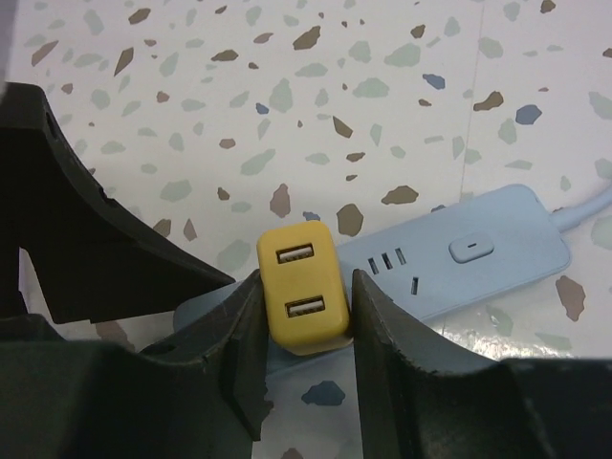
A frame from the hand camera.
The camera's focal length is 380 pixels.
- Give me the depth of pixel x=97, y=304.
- 0.157 meters
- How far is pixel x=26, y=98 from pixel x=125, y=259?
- 0.062 meters
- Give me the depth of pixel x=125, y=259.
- 0.141 meters
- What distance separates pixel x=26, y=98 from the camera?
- 0.100 meters
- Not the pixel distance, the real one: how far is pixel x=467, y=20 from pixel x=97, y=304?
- 0.240 meters
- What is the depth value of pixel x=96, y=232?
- 0.125 meters
